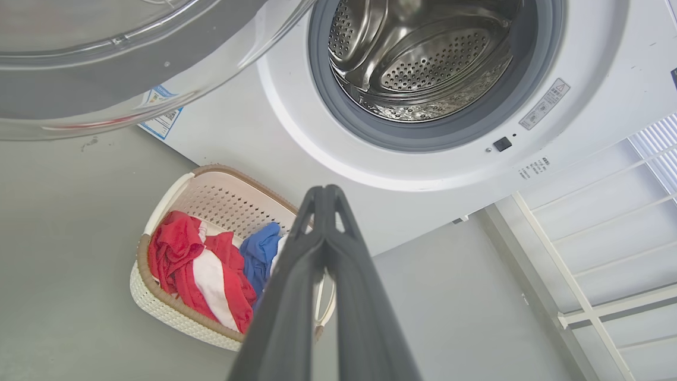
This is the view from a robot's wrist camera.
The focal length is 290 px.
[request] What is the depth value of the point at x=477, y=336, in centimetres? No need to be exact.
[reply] 107
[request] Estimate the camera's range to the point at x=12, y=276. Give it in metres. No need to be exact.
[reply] 0.36
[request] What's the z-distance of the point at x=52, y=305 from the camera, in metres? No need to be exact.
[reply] 0.37
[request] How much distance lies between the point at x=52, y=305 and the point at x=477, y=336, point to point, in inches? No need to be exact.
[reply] 47
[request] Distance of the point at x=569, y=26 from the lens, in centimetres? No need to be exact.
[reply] 35
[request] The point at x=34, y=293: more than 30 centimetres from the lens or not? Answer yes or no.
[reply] Yes.
